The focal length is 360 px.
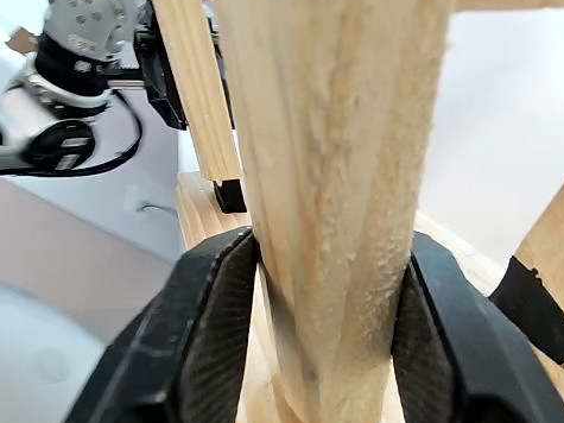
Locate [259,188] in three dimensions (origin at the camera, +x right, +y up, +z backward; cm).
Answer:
(-0.4, 0.4, -6.9)

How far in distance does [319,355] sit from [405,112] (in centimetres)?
5.1

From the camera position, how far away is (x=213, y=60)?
20.3 cm

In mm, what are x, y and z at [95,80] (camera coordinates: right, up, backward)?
(-163, 115, -337)

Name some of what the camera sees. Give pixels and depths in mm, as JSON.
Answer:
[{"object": "leg", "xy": [328, 164], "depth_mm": 57}]

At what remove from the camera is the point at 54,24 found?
0.298 meters

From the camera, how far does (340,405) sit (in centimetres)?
8.6

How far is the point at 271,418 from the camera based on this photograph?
0.368ft

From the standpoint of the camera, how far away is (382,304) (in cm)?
7.1

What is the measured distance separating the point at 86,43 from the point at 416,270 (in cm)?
33.5

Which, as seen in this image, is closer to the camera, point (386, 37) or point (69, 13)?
point (386, 37)

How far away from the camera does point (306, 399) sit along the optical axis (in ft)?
0.285

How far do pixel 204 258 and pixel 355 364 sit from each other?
0.041 meters

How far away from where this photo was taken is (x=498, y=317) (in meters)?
0.058

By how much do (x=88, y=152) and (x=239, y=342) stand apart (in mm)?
362

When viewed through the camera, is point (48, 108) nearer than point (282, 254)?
No

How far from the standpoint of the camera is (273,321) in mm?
91

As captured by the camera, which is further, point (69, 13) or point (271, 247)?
point (69, 13)
